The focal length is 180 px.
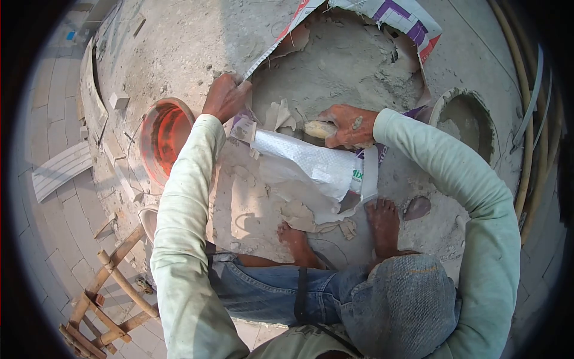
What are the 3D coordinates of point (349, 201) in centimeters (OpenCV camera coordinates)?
(13.9, 5.3, 44.1)

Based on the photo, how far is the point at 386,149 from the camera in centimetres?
41.3

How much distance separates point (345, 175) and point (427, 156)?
0.492ft

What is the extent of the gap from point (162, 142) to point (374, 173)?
1.963 feet

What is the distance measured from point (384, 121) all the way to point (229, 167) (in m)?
0.44

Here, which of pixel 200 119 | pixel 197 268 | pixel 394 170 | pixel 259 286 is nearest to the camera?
pixel 197 268

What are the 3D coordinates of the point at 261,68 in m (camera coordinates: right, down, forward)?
(-0.074, -0.263, 0.373)

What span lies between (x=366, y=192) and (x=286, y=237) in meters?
0.31

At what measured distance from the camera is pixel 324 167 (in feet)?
1.05

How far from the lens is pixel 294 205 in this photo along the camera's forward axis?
20.49 inches

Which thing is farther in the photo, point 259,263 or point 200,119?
point 259,263

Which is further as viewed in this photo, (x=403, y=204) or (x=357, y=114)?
(x=403, y=204)

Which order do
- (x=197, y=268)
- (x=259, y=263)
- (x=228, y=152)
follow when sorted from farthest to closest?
(x=228, y=152)
(x=259, y=263)
(x=197, y=268)

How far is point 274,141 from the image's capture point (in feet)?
0.99

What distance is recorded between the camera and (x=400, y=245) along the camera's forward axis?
530 mm

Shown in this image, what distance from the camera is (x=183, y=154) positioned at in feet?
0.76

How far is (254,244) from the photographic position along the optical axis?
2.033 ft

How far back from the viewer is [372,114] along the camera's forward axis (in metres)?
0.24

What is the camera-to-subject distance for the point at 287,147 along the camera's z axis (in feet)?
1.00

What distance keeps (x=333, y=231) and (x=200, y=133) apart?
0.47m

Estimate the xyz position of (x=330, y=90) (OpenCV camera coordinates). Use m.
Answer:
(0.090, -0.215, 0.400)

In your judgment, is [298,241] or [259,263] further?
[298,241]

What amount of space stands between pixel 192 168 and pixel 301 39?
0.35 metres
